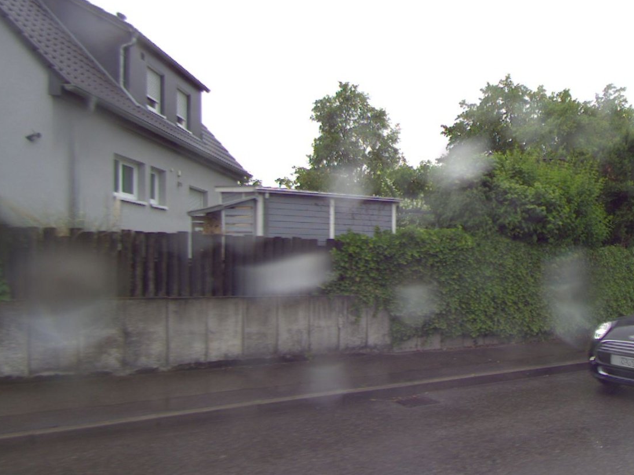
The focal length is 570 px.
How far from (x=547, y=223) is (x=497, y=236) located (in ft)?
3.64

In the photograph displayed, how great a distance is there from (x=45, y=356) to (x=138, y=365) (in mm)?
991

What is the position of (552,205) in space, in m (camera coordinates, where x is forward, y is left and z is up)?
(10.61, -4.59, 0.63)

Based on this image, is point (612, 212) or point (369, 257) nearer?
point (369, 257)

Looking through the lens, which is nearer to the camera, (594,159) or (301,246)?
(301,246)

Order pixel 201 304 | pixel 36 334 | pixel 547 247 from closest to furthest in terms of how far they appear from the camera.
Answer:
pixel 36 334
pixel 201 304
pixel 547 247

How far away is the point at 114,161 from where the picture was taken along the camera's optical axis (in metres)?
12.7

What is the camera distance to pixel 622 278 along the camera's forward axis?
1176 cm

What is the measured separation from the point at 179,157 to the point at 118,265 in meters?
8.09

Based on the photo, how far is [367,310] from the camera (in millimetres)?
9044

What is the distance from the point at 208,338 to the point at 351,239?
8.36 feet

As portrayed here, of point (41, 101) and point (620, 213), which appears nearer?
point (41, 101)

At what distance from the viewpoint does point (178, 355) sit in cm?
779

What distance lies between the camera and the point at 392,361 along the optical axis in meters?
9.12

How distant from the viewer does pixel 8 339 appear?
279 inches

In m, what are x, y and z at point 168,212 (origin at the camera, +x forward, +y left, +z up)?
(14.81, 3.52, 0.57)

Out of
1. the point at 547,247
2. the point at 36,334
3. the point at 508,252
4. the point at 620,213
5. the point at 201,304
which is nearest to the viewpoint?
the point at 36,334

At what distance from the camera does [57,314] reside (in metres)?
7.29

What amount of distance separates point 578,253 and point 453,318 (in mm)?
3627

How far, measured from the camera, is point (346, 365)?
28.7 ft

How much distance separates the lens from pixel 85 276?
7.52 m

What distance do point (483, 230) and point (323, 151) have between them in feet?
84.0

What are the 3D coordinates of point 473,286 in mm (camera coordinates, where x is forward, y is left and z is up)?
(9721, -2750, -818)
